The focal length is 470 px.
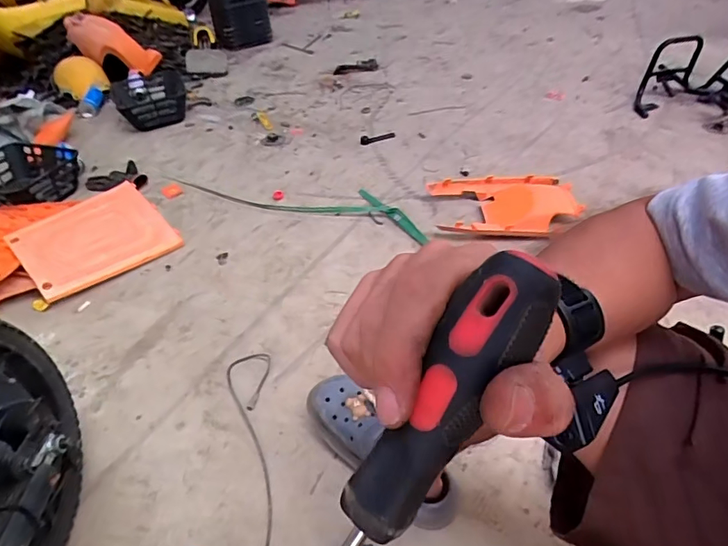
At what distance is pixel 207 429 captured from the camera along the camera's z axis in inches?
31.71

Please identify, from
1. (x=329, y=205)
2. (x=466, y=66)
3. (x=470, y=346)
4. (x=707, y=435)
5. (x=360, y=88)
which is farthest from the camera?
(x=466, y=66)

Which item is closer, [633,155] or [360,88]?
[633,155]

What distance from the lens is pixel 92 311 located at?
1049 mm

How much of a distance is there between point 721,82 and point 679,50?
7.66 inches

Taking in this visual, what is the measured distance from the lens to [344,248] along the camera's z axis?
1.184 m

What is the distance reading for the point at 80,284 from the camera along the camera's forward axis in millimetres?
1077

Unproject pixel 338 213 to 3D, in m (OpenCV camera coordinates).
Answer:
(-0.071, -0.166, 1.296)

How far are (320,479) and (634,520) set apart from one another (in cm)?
48.4

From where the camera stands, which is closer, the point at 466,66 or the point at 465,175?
the point at 465,175

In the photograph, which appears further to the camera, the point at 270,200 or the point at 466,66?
the point at 466,66

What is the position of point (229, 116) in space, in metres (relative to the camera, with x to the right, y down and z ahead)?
(-0.533, -0.619, 1.836)

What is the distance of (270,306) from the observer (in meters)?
1.037

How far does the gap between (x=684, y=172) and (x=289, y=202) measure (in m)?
1.147

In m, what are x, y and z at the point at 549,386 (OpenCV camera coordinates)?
(0.056, 0.034, 0.142)

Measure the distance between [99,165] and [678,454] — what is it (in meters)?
1.756

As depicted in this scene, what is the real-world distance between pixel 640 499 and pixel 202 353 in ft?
2.604

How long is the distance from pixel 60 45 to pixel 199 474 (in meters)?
2.319

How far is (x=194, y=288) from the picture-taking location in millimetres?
1091

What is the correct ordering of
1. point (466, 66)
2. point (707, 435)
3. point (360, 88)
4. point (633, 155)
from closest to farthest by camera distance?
1. point (707, 435)
2. point (633, 155)
3. point (360, 88)
4. point (466, 66)

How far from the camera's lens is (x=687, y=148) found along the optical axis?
4.844 ft

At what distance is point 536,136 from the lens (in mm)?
1645

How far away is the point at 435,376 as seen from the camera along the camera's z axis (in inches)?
5.90
